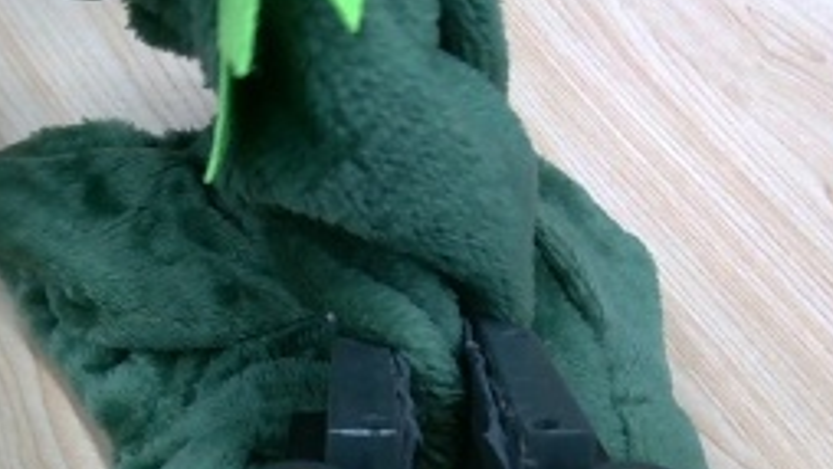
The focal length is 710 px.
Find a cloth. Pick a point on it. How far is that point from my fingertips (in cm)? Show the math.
Where the fingertips would meet: pixel (425, 382), depth ≈ 11.2 cm
Cloth: pixel (382, 221), depth ≈ 9.0 cm
Ahead = object depth − fingertip depth = 9.0 − 11.2 = -2.2 cm
Right of the fingertips ≈ -0.7 cm
Down from the fingertips ≈ -2.2 cm
Distance = √(ahead² + right² + down²) = √((-2.2)² + (-0.7)² + (-2.2)²) = 3.2 cm
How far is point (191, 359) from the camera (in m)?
0.159
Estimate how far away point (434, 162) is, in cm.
8.9
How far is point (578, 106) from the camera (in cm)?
23.8
